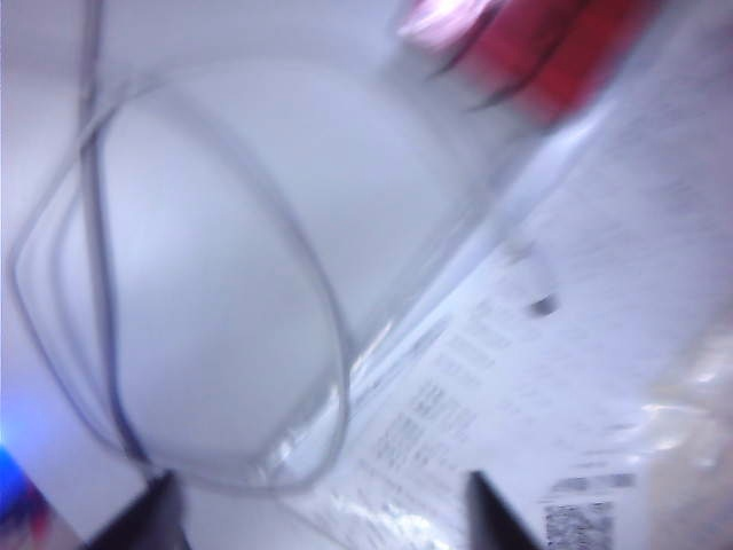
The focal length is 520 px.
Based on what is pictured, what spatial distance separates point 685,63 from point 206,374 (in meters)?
0.232

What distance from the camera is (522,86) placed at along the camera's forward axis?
0.151m

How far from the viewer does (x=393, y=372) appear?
225 mm

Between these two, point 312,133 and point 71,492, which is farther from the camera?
point 71,492

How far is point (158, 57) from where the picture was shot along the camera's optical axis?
0.676ft

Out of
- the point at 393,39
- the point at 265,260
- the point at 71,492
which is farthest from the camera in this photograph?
the point at 71,492

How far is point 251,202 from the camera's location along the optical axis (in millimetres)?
218

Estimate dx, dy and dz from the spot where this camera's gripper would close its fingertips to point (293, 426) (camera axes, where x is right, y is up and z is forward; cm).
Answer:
(-2.8, -3.4, 14.4)

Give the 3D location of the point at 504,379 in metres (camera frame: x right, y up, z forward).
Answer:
(0.055, -0.045, 0.219)

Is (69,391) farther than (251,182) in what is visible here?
Yes

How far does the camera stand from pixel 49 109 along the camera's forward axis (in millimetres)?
212

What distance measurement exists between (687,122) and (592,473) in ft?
0.486

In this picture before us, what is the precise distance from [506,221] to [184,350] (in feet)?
0.497

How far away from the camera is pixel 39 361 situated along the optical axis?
24.0 centimetres

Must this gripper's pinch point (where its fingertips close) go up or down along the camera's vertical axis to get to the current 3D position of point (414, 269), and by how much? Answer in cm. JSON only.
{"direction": "up", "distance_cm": 3.9}

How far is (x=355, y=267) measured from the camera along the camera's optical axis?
0.223 metres

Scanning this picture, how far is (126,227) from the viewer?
0.732ft

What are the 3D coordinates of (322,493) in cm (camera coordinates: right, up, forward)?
(-2.4, -10.2, 24.3)

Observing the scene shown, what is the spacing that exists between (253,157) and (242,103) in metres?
0.021

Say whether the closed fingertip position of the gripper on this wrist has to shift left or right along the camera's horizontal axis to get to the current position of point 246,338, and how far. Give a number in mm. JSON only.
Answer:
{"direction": "left", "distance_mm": 48}

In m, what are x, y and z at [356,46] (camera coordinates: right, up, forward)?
(-0.006, 0.088, 0.203)

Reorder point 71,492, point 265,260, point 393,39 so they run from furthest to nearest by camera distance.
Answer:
1. point 71,492
2. point 265,260
3. point 393,39

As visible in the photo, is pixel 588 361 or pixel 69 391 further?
pixel 69 391

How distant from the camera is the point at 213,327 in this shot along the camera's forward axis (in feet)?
0.762

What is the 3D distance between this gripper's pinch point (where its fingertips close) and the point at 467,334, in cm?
13.1

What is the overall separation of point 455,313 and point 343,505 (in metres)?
0.106

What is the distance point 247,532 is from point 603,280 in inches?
8.02
